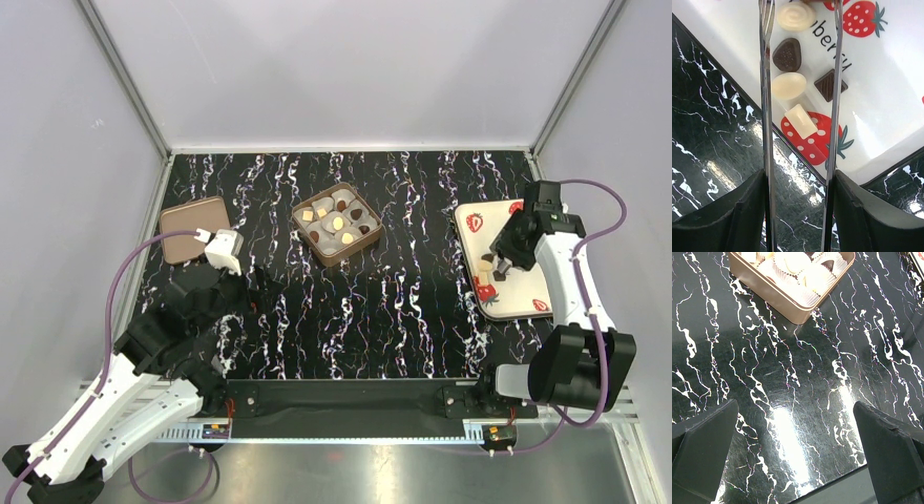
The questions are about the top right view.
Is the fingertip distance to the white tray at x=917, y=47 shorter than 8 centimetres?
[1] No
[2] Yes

1

